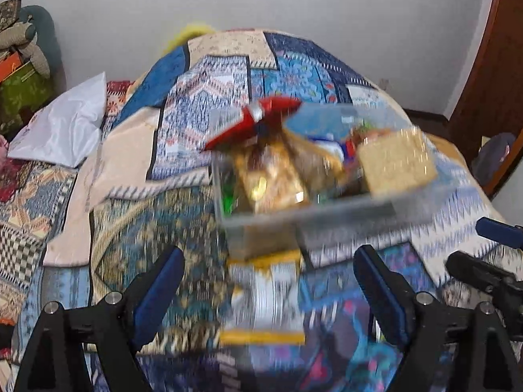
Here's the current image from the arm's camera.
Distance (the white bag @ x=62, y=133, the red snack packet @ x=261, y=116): 74.7 centimeters
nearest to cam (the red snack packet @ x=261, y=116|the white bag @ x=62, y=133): The red snack packet
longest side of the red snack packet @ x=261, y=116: 7.5 centimeters
